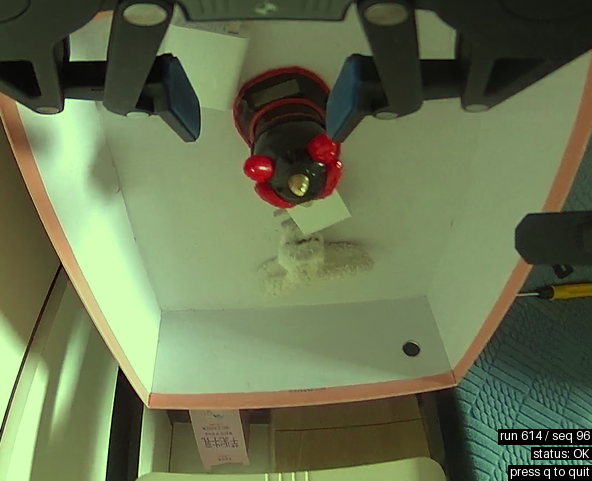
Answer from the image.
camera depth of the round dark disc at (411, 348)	0.38 meters.
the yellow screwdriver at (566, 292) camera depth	0.45 meters.
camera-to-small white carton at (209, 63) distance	0.23 meters.
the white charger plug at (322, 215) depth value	0.32 meters.
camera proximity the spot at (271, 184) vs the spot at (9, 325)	The spot at (271, 184).
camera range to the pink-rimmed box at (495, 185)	0.29 meters.
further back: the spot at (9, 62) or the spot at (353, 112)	The spot at (353, 112).
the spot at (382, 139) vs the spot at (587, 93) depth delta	0.14 meters.
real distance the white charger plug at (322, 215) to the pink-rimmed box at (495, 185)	0.14 meters.
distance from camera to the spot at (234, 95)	0.26 meters.
